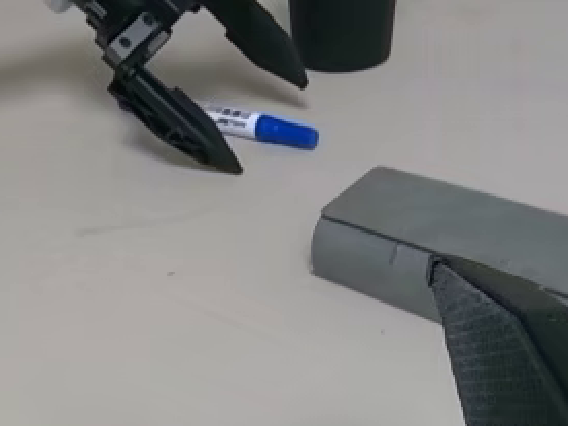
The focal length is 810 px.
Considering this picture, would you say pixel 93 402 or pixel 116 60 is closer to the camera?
pixel 93 402

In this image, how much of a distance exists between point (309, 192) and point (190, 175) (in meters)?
0.061

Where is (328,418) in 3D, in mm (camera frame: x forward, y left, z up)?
(258, -13, -65)

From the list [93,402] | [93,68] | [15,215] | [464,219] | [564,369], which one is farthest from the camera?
[93,68]

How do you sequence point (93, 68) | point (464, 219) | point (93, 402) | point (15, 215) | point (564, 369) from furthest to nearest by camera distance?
point (93, 68) > point (15, 215) > point (464, 219) > point (93, 402) > point (564, 369)

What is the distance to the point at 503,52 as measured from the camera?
536 mm

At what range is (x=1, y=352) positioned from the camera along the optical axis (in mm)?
283

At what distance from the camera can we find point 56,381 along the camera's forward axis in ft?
0.889

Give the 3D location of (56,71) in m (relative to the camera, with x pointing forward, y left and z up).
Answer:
(0.539, 0.154, 0.097)

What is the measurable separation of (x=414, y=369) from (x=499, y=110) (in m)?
0.219

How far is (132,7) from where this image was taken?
1.289 feet

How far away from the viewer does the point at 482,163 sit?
40.5cm

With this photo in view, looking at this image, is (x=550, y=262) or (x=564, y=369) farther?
(x=550, y=262)

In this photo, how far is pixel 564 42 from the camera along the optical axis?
54.6 centimetres

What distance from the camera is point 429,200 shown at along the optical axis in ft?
1.066

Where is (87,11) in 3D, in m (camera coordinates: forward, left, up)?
(0.405, 0.099, 0.102)

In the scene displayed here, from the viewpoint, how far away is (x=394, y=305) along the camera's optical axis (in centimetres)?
31.1

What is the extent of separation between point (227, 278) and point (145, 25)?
14.4cm

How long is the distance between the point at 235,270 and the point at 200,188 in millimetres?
73

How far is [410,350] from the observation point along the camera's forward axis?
0.287 m

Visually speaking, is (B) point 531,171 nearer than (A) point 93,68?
Yes

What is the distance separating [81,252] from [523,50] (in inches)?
12.69

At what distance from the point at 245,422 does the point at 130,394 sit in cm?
4.1
